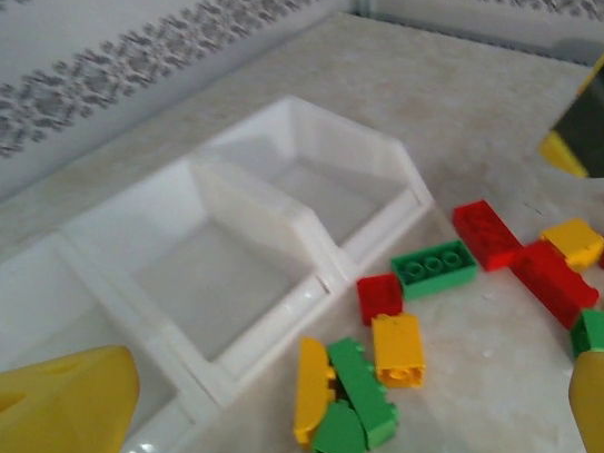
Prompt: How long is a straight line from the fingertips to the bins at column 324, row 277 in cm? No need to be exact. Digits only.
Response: 23

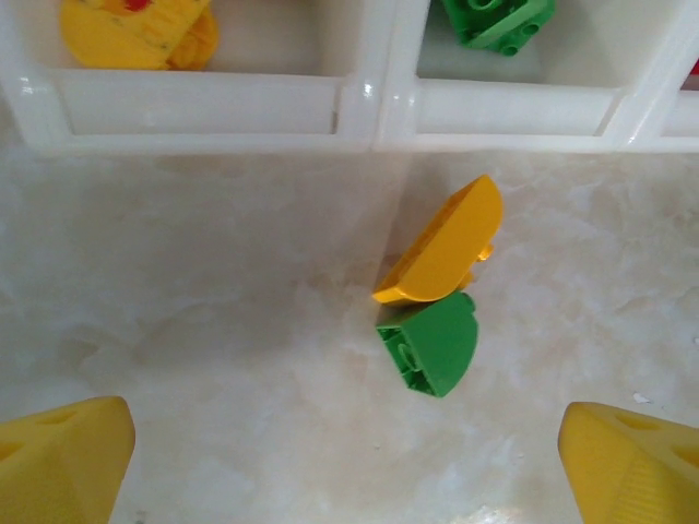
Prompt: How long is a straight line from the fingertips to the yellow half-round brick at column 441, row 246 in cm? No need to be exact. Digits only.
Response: 9

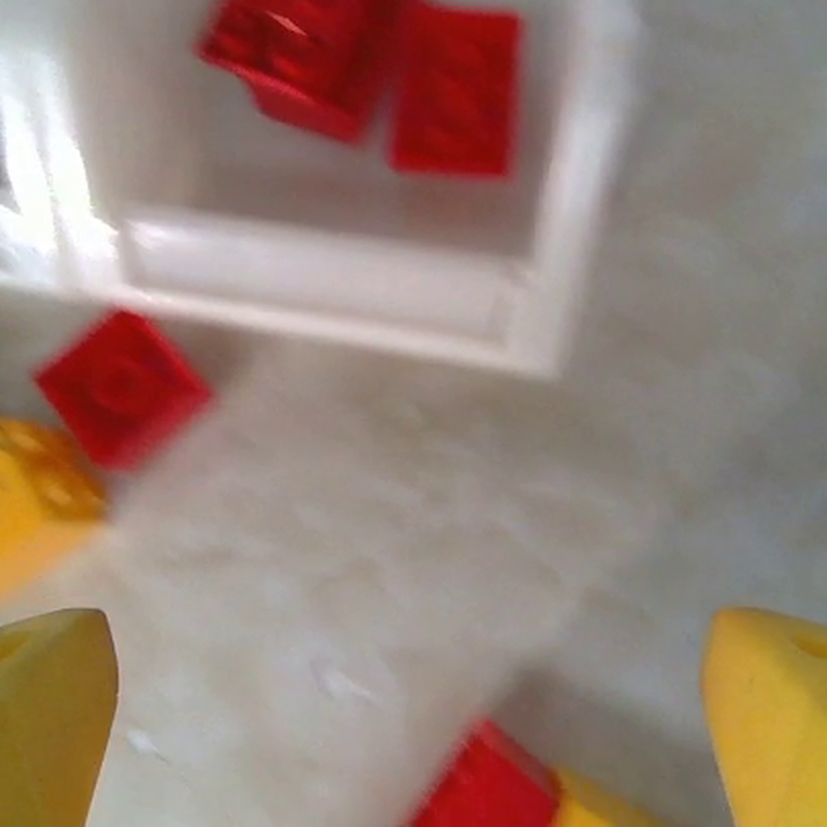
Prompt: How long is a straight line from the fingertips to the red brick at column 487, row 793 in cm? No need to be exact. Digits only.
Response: 10

